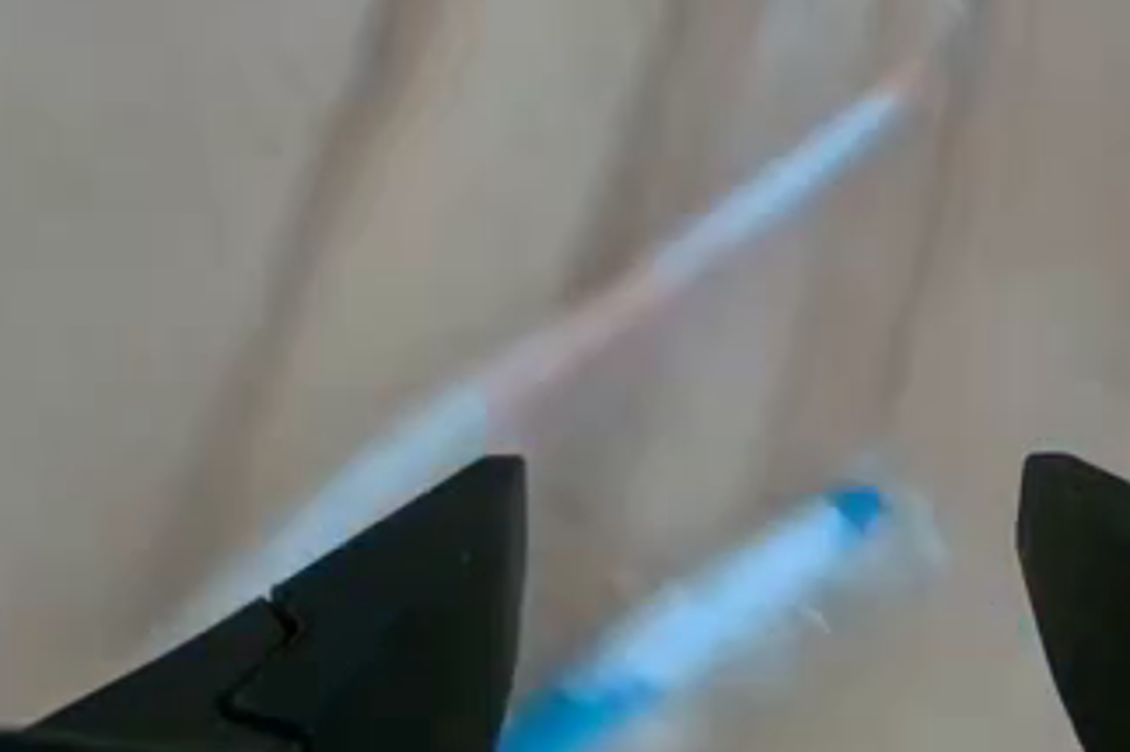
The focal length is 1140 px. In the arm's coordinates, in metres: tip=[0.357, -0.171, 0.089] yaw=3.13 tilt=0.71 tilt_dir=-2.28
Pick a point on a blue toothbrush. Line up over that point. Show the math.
Blue toothbrush: at (708, 645)
Spot straight below the gripper: (465, 495)
Offset right in the picture ~ 0.044 m
Offset up in the picture ~ -0.025 m
Picture right, in the arm's axes = (cos(yaw), sin(yaw)) = (cos(3.13), sin(3.13)) = (-1.000, 0.012)
Picture up, in the arm's axes = (-sin(yaw), cos(yaw)) = (-0.012, -1.000)
Move = offset right * picture right + offset up * picture up = 0.044 * (-1.000, 0.012) + (-0.025) * (-0.012, -1.000) = (-0.044, 0.026) m
Goal = tip + move = (0.357, -0.171) + (-0.044, 0.026) = (0.313, -0.145) m
Length of the move = sqrt((-0.044)**2 + 0.026**2) = 0.051 m
Lined up to begin with (within 0.02 m)? 0.051 >= 0.02, so no
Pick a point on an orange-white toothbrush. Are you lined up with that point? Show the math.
Orange-white toothbrush: at (655, 292)
Spot straight below the gripper: (465, 495)
Offset right in the picture ~ 0.035 m
Offset up in the picture ~ 0.036 m
Picture right, in the arm's axes = (cos(yaw), sin(yaw)) = (cos(3.13), sin(3.13)) = (-1.000, 0.012)
Picture up, in the arm's axes = (-sin(yaw), cos(yaw)) = (-0.012, -1.000)
Move = offset right * picture right + offset up * picture up = 0.035 * (-1.000, 0.012) + 0.036 * (-0.012, -1.000) = (-0.035, -0.036) m
Goal = tip + move = (0.357, -0.171) + (-0.035, -0.036) = (0.322, -0.207) m
Length of the move = sqrt((-0.035)**2 + (-0.036)**2) = 0.050 m
Lined up (within 0.02 m)? 0.050 >= 0.02, so no
